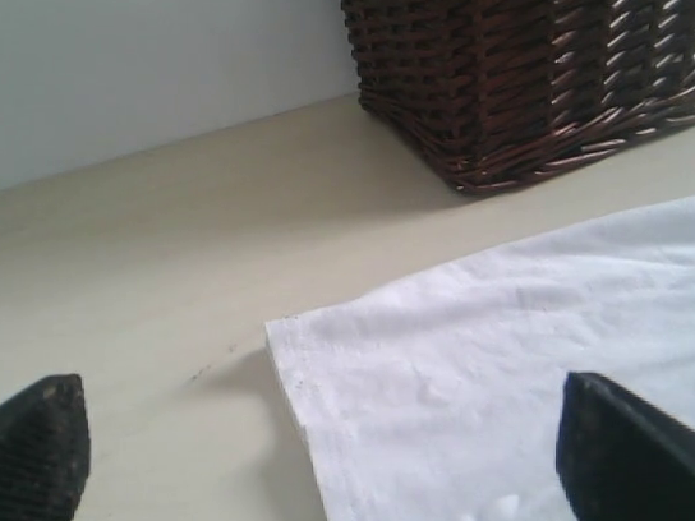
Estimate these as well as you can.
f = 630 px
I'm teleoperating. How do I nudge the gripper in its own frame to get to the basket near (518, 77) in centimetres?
right 13.1 cm, up 3.2 cm, forward 33.3 cm

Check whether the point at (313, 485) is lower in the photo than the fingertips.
yes

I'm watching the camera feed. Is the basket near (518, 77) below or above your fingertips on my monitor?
above

